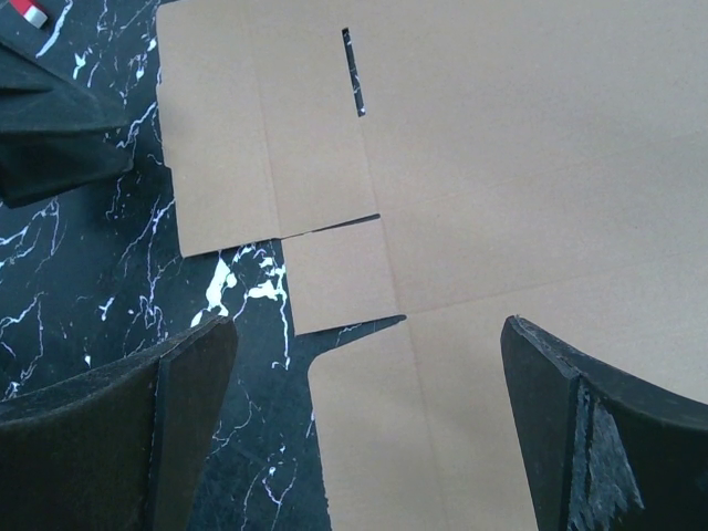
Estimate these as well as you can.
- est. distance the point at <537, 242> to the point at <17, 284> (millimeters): 346
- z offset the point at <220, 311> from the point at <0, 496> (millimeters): 232
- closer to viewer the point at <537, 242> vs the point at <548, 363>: point at <548, 363>
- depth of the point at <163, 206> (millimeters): 320
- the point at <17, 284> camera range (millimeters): 349
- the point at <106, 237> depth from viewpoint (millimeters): 330
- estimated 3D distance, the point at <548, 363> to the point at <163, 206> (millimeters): 279
